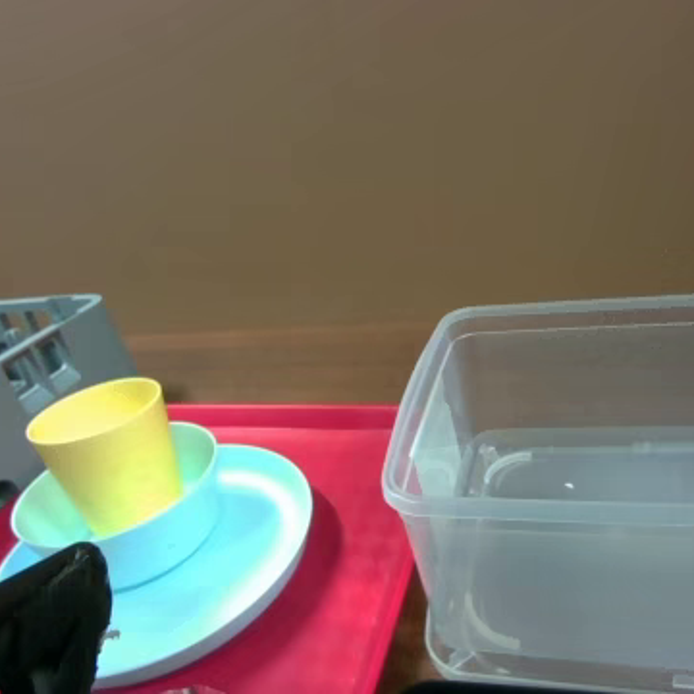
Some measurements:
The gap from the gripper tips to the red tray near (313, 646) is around 238mm.
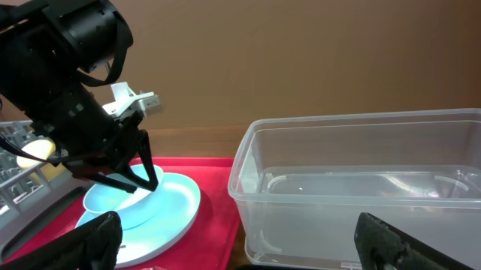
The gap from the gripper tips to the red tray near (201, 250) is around 239mm.
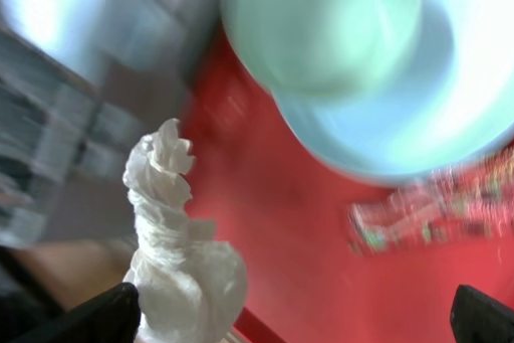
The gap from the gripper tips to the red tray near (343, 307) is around 167mm.
